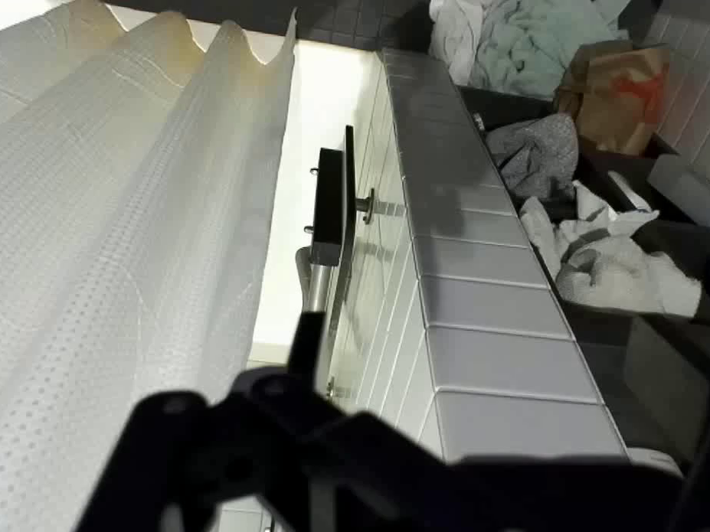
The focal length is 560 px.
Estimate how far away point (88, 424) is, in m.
0.419
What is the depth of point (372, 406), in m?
0.629
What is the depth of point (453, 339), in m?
0.479
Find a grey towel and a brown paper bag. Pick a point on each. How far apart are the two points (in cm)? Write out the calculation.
Grey towel: at (533, 146), depth ≈ 93.9 cm
Brown paper bag: at (611, 86), depth ≈ 104.9 cm
Offset in the image plane ≈ 22.3 cm
Depth offset = 104.9 − 93.9 = 11.0 cm
Total distance = √(offset in the image plane² + depth offset²) = √(22.3² + 11.0²) = 24.9 cm
